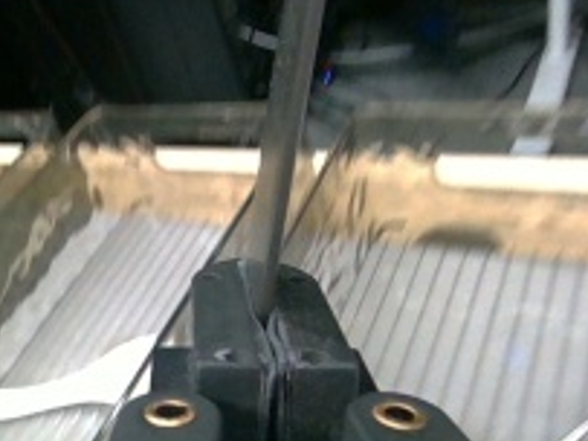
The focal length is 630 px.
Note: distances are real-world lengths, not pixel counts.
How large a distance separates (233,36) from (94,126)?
106.8 cm

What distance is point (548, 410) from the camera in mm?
269

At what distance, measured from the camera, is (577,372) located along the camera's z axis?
279 millimetres

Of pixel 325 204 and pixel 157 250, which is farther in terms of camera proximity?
pixel 157 250

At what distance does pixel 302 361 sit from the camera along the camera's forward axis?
76mm

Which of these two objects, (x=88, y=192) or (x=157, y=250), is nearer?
(x=157, y=250)

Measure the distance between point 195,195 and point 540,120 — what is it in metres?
0.207

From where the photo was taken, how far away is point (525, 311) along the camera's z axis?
1.007 feet

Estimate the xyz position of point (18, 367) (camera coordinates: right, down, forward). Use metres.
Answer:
(-0.164, 0.087, 0.351)

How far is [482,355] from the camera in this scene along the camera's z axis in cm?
29.4

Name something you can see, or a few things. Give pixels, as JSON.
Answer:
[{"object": "thin metal handle", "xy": [296, 102]}]

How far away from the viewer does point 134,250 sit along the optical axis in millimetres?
404

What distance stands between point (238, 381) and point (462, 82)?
5.362 feet

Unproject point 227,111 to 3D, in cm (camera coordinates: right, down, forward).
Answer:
(-3.9, -6.2, 36.7)

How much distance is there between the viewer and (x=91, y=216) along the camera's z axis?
43.6 cm

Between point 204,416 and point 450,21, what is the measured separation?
1.566 m

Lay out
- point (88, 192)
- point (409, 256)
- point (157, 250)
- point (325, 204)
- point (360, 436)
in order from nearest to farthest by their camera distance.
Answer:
point (360, 436)
point (325, 204)
point (409, 256)
point (157, 250)
point (88, 192)

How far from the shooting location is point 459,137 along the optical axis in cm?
31.4
